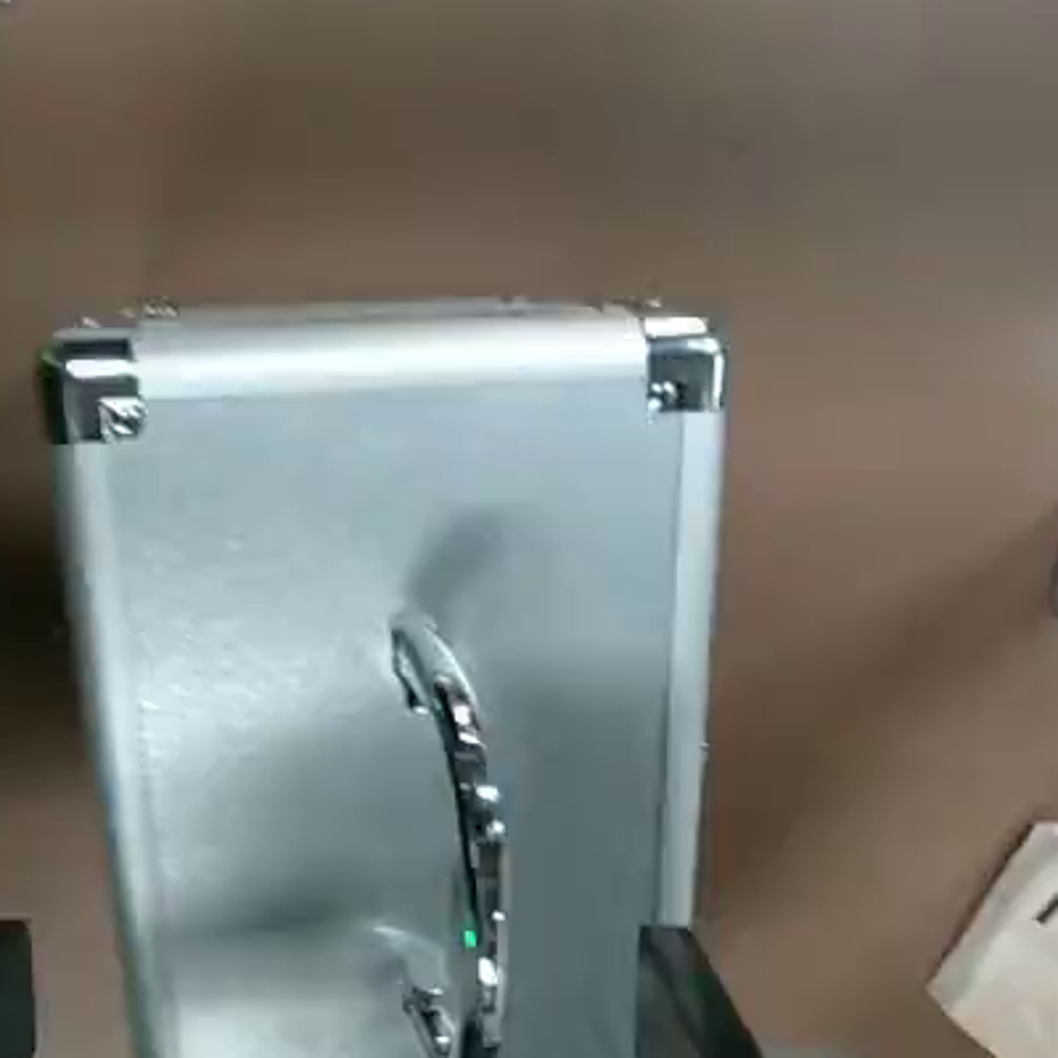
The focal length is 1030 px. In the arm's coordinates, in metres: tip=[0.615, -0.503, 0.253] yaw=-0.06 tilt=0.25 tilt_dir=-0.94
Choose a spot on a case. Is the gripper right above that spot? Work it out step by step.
Case: pixel (387, 551)
Going straight down, the gripper lands at: (303, 699)
Offset right in the image ≈ 0.021 m
Offset up in the image ≈ 0.035 m
Image right, in the arm's axes = (cos(yaw), sin(yaw)) = (cos(-0.06), sin(-0.06)) = (0.998, -0.060)
Image up, in the arm's axes = (-sin(yaw), cos(yaw)) = (0.060, 0.998)
Move = offset right * image right + offset up * image up = 0.021 * (0.998, -0.060) + 0.035 * (0.060, 0.998) = (0.023, 0.034) m
Goal = tip + move = (0.615, -0.503) + (0.023, 0.034) = (0.638, -0.469) m
Length of the move = sqrt(0.023^2 + 0.034^2) = 0.041 m
Lined up (within 0.02 m)? 0.041 >= 0.02, so no
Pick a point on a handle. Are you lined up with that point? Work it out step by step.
Handle: pixel (435, 683)
Going straight down, the gripper lands at: (303, 699)
Offset right in the image ≈ 0.028 m
Offset up in the image ≈ 0.010 m
Image right, in the arm's axes = (cos(yaw), sin(yaw)) = (cos(-0.06), sin(-0.06)) = (0.998, -0.060)
Image up, in the arm's axes = (-sin(yaw), cos(yaw)) = (0.060, 0.998)
Move = offset right * image right + offset up * image up = 0.028 * (0.998, -0.060) + 0.010 * (0.060, 0.998) = (0.029, 0.008) m
Goal = tip + move = (0.615, -0.503) + (0.029, 0.008) = (0.644, -0.495) m
Length of the move = sqrt(0.029^2 + 0.008^2) = 0.030 m
Lined up (within 0.02 m)? 0.030 >= 0.02, so no
